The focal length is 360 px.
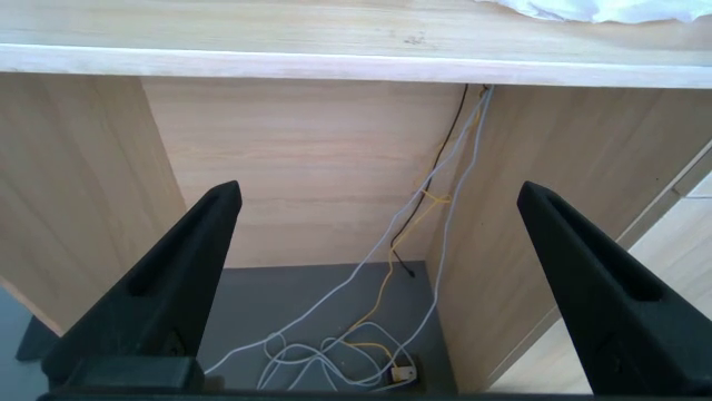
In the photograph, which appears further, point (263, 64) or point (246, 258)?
point (246, 258)

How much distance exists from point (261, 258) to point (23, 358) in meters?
0.70

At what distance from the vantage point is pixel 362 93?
84.0 cm

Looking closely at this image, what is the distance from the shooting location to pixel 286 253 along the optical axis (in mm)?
1252

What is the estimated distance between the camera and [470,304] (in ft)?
3.25

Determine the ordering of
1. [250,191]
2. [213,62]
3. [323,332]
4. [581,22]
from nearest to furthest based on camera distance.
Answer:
[213,62]
[581,22]
[250,191]
[323,332]

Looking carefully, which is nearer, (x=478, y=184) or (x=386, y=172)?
(x=478, y=184)

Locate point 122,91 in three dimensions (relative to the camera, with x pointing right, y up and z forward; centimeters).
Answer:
(-44.6, 22.4, 69.8)

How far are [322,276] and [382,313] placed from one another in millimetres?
237

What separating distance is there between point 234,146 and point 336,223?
15.90 inches

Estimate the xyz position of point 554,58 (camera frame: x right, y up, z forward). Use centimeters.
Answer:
(15.8, 11.9, 29.0)

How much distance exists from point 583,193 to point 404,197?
0.56m

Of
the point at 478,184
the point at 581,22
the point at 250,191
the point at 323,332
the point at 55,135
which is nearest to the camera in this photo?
the point at 581,22

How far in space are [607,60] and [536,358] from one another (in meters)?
0.68

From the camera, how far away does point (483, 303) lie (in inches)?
36.26

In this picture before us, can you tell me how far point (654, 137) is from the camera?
470 millimetres

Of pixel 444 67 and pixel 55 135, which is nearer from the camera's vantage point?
pixel 444 67

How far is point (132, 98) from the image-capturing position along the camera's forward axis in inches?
28.95

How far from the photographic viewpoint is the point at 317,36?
0.951 feet

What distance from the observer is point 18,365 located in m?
1.02

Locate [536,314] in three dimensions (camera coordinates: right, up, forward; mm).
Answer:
(354, -207, 716)

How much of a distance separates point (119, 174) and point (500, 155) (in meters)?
0.78

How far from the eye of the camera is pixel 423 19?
333 millimetres
